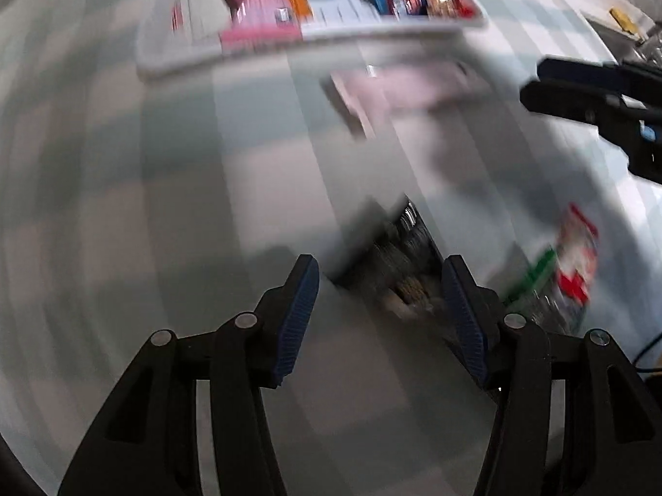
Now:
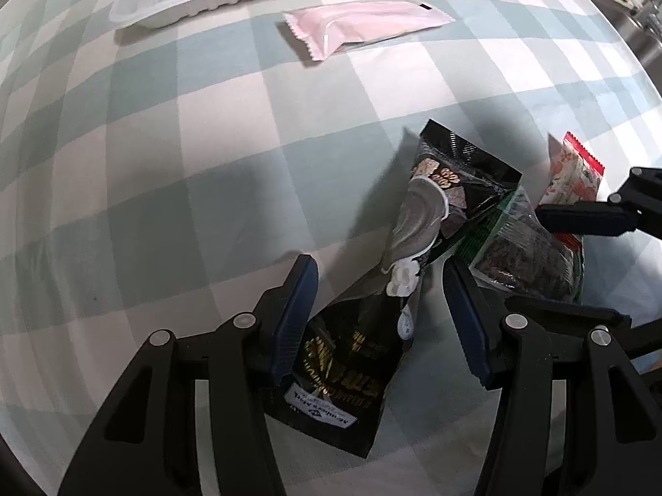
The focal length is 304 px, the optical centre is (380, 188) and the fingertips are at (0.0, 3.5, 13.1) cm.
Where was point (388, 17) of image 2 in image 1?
[432, 86]
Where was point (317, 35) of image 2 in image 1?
[366, 104]
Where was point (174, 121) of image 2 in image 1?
[221, 187]
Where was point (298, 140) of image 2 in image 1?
[349, 218]
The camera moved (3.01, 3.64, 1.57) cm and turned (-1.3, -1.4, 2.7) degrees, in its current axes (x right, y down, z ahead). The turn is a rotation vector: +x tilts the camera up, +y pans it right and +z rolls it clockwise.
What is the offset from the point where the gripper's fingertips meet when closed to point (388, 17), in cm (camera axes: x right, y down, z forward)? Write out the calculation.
Match in image 1: (432, 86)
Lens distortion: too large to triangulate
Depth by eye ≈ 17.0 cm
Right of the camera ≈ 0.5 cm
Down from the camera ≈ -10.8 cm
Offset = (right, down, depth) − fingertips = (0.5, -10.8, 17.0) − (0.0, 3.5, 13.1) = (0.5, -14.3, 3.9) cm
Between the fingers? no
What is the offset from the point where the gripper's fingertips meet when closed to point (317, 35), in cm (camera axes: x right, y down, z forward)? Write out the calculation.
Match in image 1: (366, 104)
Lens distortion: too large to triangulate
Depth by eye ≈ 15.4 cm
Right of the camera ≈ -3.5 cm
Down from the camera ≈ -8.7 cm
Offset = (right, down, depth) − fingertips = (-3.5, -8.7, 15.4) − (0.0, 3.5, 13.1) = (-3.5, -12.2, 2.3) cm
Between the fingers? no
